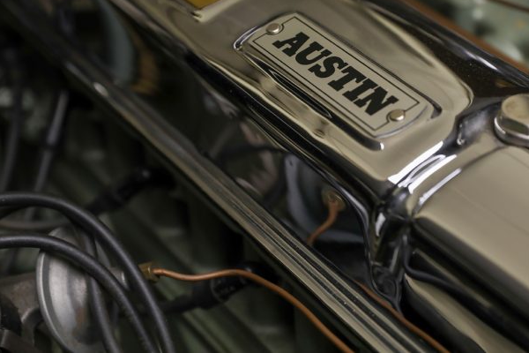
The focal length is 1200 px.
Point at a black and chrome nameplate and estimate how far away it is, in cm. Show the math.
Location: (338, 76)
Edges: (260, 30), (412, 120)
Size in the image = √((412 − 260)² + (120 − 30)²) = 177 px
Physical size ≈ 7.9 cm
Distance from the camera = focal length × physical size / size in the image = 1200 × 7.9 / 177 = 53.6 cm
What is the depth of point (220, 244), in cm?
62.2
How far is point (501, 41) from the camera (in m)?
0.680
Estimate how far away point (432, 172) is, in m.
0.505
